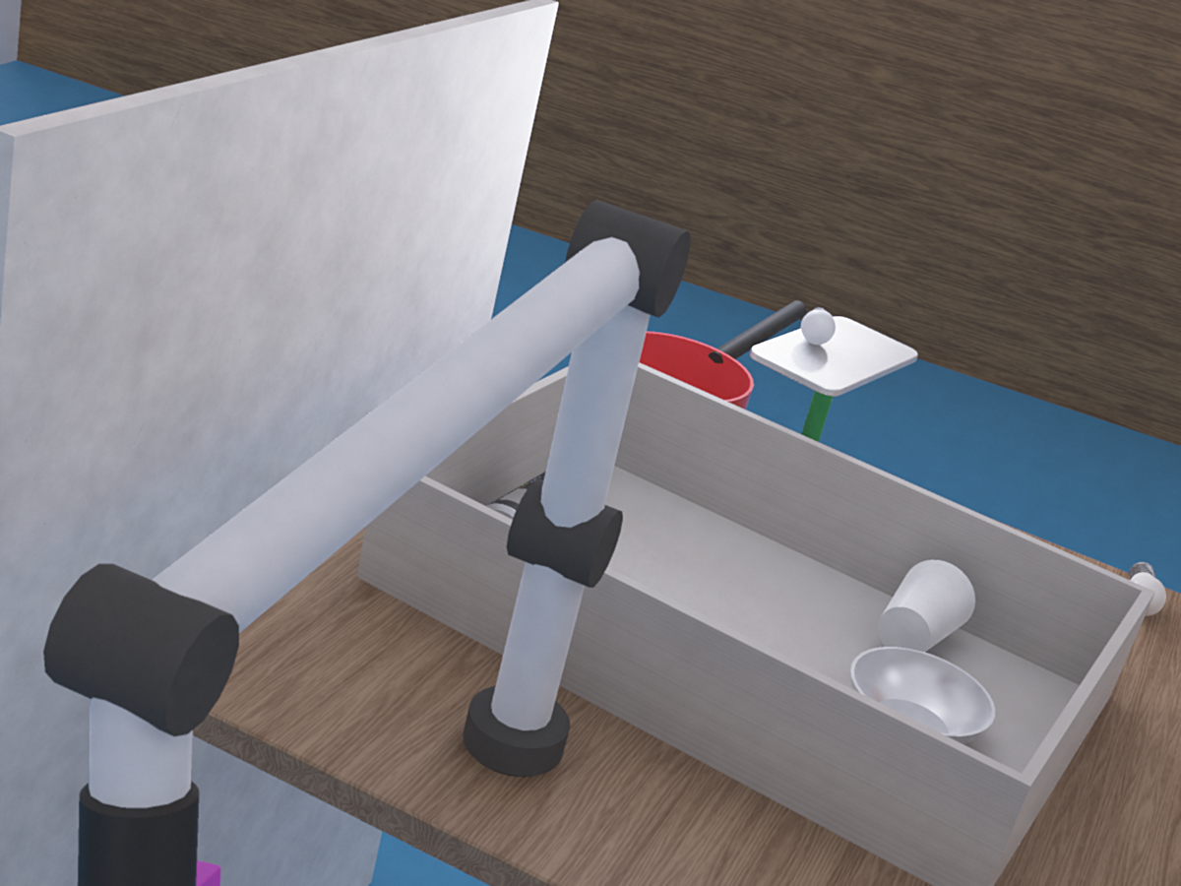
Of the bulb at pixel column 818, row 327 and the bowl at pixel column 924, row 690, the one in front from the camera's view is the bowl.
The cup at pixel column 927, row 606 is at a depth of 1.6 meters.
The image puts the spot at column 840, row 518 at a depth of 1.7 meters.
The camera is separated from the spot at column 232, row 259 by 1.5 meters.
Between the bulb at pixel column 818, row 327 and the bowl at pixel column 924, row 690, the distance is 0.4 meters.
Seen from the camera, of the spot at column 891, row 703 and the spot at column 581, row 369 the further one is the spot at column 891, row 703.
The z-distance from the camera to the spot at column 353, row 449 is 0.9 meters.
